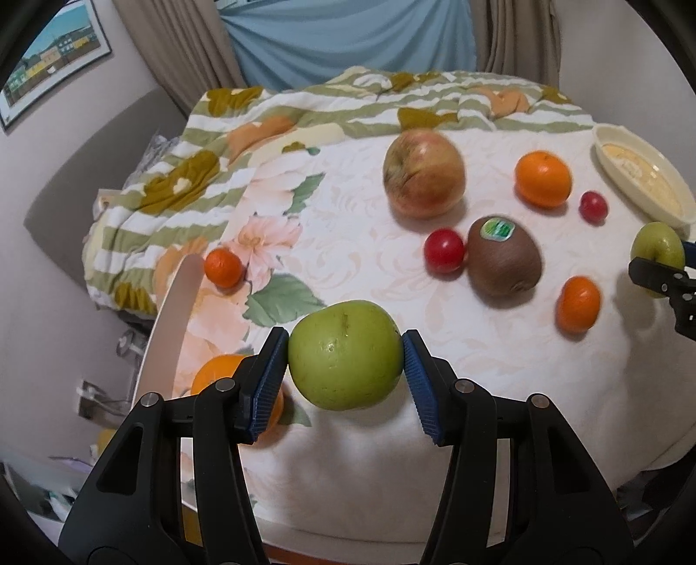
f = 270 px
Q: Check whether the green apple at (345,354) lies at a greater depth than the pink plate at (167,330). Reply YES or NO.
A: NO
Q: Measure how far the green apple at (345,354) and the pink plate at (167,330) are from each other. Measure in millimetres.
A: 173 millimetres
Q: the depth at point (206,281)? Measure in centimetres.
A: 22.8 centimetres
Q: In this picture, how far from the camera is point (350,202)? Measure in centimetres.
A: 25.2 centimetres
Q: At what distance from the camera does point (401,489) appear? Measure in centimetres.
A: 10.9 centimetres
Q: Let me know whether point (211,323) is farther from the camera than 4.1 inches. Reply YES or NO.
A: YES
